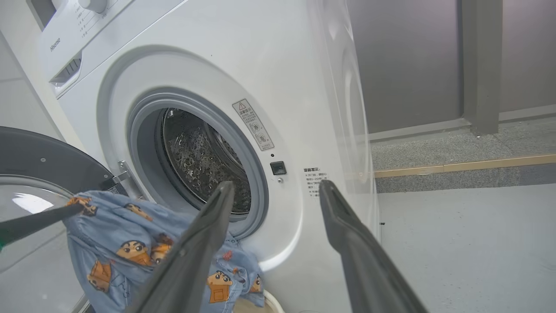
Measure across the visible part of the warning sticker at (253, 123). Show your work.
True size ~ 8.4 cm
Edge pixels: (239, 101), (269, 149)
Size in the image = sqrt((269 - 239)**2 + (149 - 101)**2) = 57 px
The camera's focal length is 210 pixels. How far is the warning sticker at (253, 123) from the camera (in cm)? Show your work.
Distance = focal length * true size / size in the image = 210 * 8.4 / 57 = 30.9 cm
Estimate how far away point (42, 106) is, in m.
1.724
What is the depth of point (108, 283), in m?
0.272
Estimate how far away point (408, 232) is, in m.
0.721
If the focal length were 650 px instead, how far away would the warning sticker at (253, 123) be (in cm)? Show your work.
Distance = focal length * true size / size in the image = 650 * 8.4 / 57 = 95.8 cm
